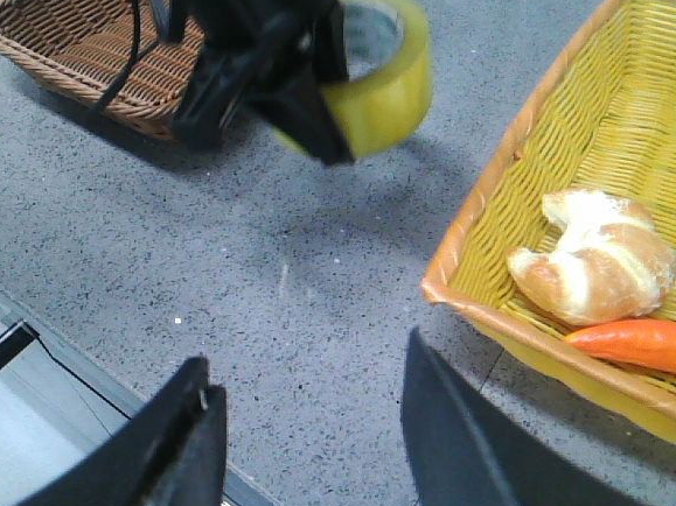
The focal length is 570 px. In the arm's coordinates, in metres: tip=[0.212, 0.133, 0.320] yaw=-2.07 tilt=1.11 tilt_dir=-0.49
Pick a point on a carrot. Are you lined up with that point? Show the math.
Carrot: pixel (629, 344)
Spot straight below the gripper: below the picture
Error right in the picture ≈ 0.164 m
Error up in the picture ≈ 0.110 m
Picture right, in the arm's axes = (cos(yaw), sin(yaw)) = (cos(-2.07), sin(-2.07)) = (-0.479, -0.878)
Picture up, in the arm's axes = (-sin(yaw), cos(yaw)) = (0.878, -0.479)
Move = error right × picture right + error up × picture up = 0.164 × (-0.479, -0.878) + 0.110 × (0.878, -0.479) = (0.018, -0.197) m
New position = tip + move = (0.212, 0.133) + (0.018, -0.197) = (0.230, -0.064) m
Distance to move = √(0.018² + (-0.197)²) = 0.198 m
Lined up (within 0.02 m)? 0.198 ≥ 0.02, so no
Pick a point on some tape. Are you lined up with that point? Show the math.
Tape: pixel (390, 69)
Spot straight below the gripper: below the picture
Error right in the picture ≈ 0.046 m
Error up in the picture ≈ 0.230 m
Picture right, in the arm's axes = (cos(yaw), sin(yaw)) = (cos(-2.07), sin(-2.07)) = (-0.479, -0.878)
Picture up, in the arm's axes = (-sin(yaw), cos(yaw)) = (0.878, -0.479)
Move = error right × picture right + error up × picture up = 0.046 × (-0.479, -0.878) + 0.230 × (0.878, -0.479) = (0.180, -0.151) m
New position = tip + move = (0.212, 0.133) + (0.180, -0.151) = (0.392, -0.018) m
Distance to move = √(0.180² + (-0.151)²) = 0.235 m
Lined up (within 0.02 m)? 0.235 ≥ 0.02, so no
